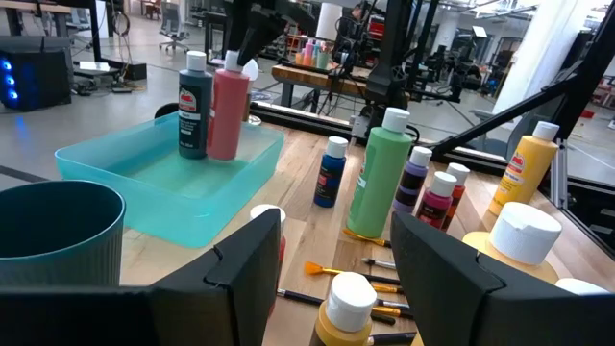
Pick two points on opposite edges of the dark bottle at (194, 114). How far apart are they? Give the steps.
Real size ~ 17.2 cm
Endpoints: (194, 159), (196, 51)
Size in pixels = sqrt((196 - 194)**2 + (159 - 51)**2) = 108 px
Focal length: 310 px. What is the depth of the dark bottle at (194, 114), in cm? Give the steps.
Depth = focal length * real size / size in pixels = 310 * 17.2 / 108 = 49.4 cm
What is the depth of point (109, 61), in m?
3.272
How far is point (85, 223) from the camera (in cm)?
22.4
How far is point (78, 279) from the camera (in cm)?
18.8
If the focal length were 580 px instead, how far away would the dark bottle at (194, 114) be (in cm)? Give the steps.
Depth = focal length * real size / size in pixels = 580 * 17.2 / 108 = 92.4 cm
